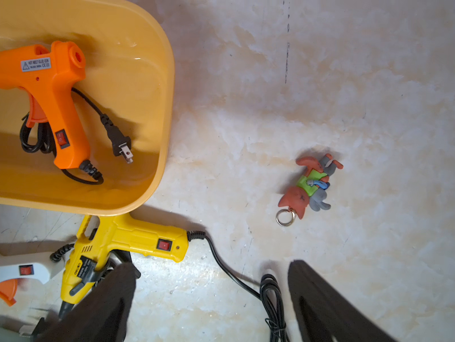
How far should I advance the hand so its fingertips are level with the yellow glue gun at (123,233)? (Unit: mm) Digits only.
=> 91
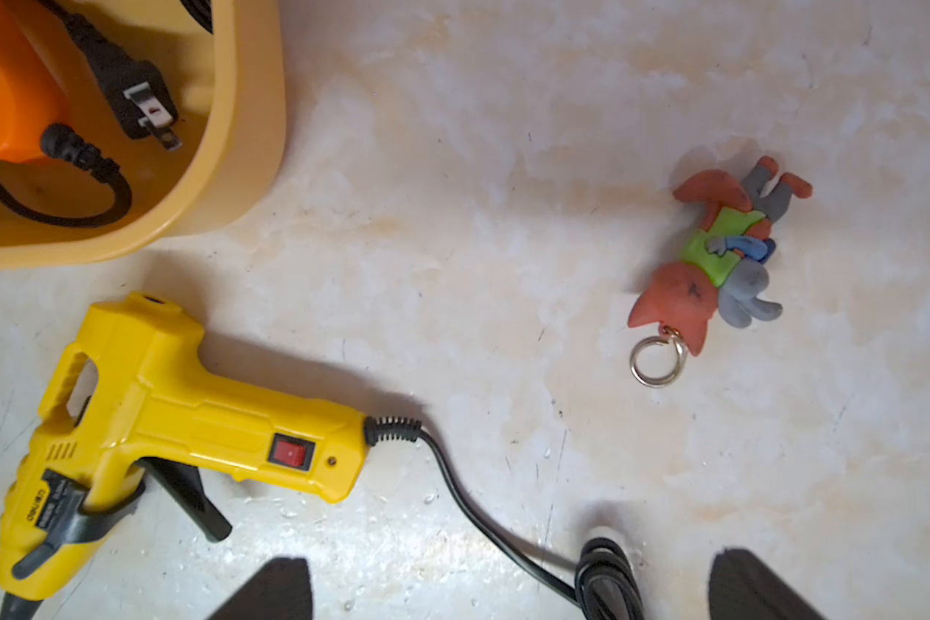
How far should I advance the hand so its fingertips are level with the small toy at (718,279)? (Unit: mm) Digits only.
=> 112
